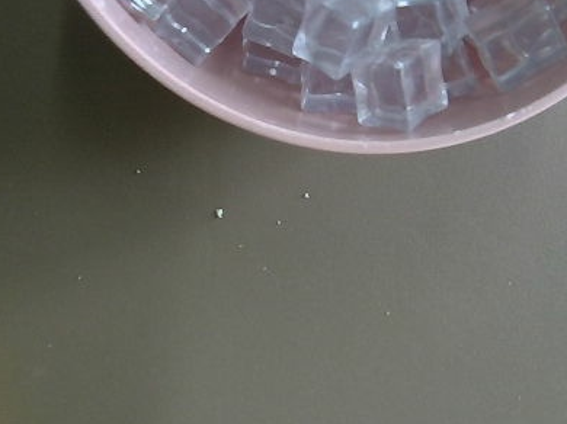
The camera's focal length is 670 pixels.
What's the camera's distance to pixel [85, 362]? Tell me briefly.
Estimated at 11.4 in.
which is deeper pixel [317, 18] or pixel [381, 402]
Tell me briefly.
Pixel [381, 402], by depth.
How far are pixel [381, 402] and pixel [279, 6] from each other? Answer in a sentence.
That's roughly 6.9 in.
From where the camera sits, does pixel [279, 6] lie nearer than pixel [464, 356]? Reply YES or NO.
YES
